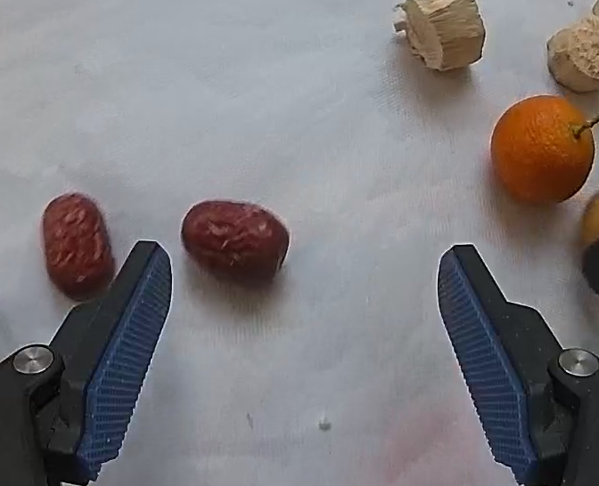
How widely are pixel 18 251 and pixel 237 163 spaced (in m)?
0.07

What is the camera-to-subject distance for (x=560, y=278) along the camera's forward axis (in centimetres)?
15.8

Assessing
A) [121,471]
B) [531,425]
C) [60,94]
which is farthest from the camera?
[60,94]

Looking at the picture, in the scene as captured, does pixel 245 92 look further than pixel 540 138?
Yes

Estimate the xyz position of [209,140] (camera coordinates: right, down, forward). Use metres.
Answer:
(-0.027, -0.030, 0.157)

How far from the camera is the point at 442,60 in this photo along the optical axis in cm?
15.7

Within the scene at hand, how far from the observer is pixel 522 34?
0.18 m

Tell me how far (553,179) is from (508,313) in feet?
0.21

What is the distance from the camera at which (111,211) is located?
0.491ft

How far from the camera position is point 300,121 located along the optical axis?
6.34 inches

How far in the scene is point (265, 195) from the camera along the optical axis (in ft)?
0.51

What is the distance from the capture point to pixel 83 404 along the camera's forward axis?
0.08m

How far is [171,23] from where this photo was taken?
16.4cm

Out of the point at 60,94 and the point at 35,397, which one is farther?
the point at 60,94

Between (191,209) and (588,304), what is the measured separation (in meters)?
0.12

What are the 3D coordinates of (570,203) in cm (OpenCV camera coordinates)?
(8.8, -1.0, 16.4)

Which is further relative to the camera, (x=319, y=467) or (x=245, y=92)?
(x=245, y=92)

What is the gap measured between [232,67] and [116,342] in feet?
0.34

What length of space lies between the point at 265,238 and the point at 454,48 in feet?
0.27

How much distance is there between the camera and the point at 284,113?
16.1cm

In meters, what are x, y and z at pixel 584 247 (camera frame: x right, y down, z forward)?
(0.086, 0.005, 0.153)

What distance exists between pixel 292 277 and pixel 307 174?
0.100 ft

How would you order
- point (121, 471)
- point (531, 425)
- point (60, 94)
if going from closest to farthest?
point (531, 425) → point (121, 471) → point (60, 94)
